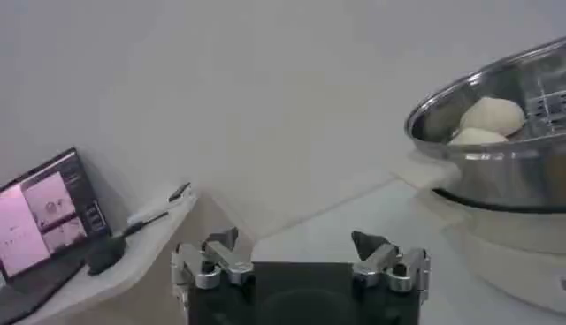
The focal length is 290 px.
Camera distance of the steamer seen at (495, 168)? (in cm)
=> The camera is 25.8 centimeters from the steamer seen at (495, 168).
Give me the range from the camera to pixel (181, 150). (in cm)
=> Around 75.4 centimeters.
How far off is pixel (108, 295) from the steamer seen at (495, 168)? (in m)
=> approx 0.542 meters
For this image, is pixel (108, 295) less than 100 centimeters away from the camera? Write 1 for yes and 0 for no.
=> 1
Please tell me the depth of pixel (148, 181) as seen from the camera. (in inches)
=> Roughly 31.1 inches.
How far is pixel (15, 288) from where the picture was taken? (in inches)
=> 28.4 inches.
